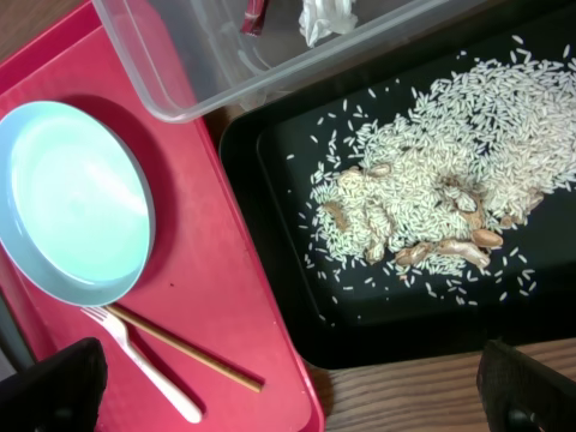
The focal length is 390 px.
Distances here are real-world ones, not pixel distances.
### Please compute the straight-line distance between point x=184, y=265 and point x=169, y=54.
17.9cm

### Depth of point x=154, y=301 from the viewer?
36.1cm

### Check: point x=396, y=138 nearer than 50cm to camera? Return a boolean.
True

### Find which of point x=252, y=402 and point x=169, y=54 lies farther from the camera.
Point x=252, y=402

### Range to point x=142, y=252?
34.1cm

